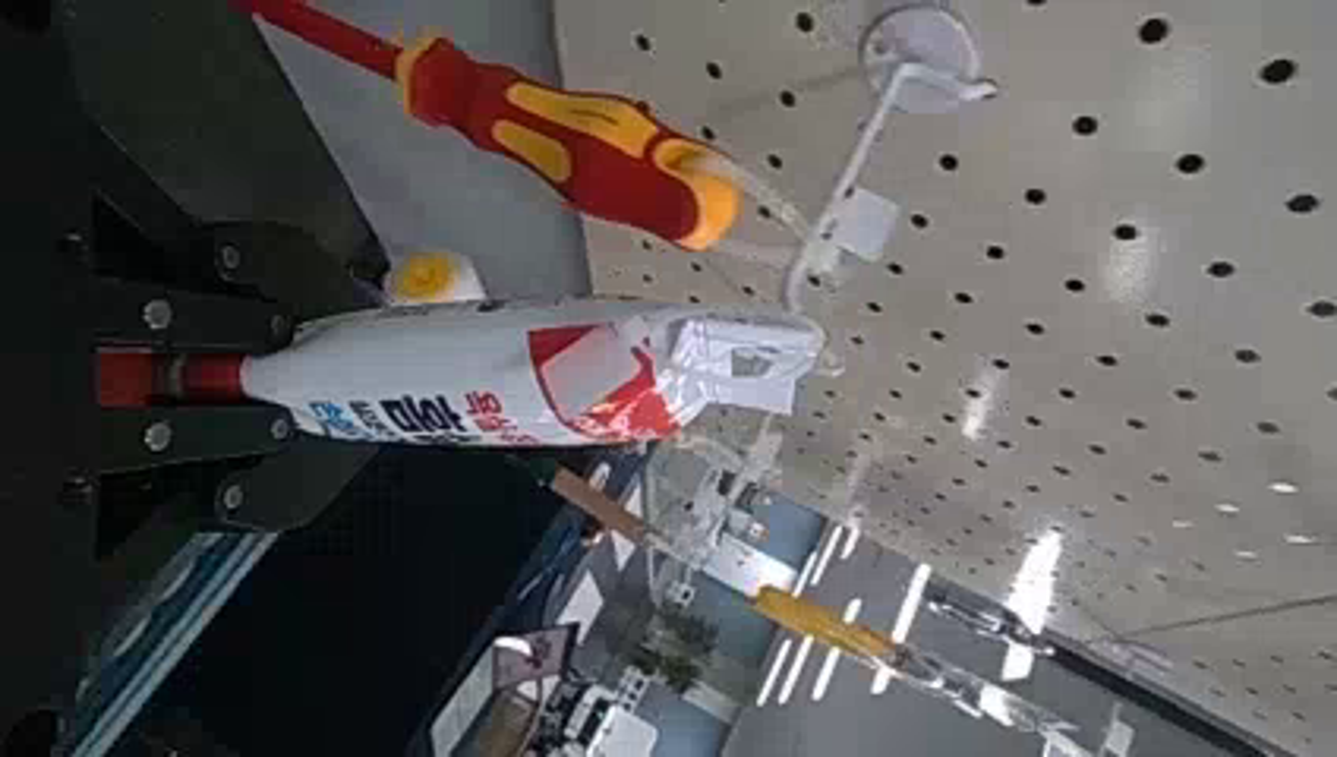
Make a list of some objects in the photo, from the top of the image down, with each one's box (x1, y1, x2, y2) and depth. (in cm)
- red yellow screwdriver: [236, 0, 741, 252]; 16.9 cm
- white pegboard hook: [785, 6, 996, 375]; 19.8 cm
- yellow plastic object: [492, 120, 571, 183]; 17.7 cm
- yellow plastic object: [653, 139, 741, 252]; 17.0 cm
- yellow plastic object: [388, 252, 457, 300]; 32.2 cm
- yellow plastic object: [754, 587, 896, 662]; 44.7 cm

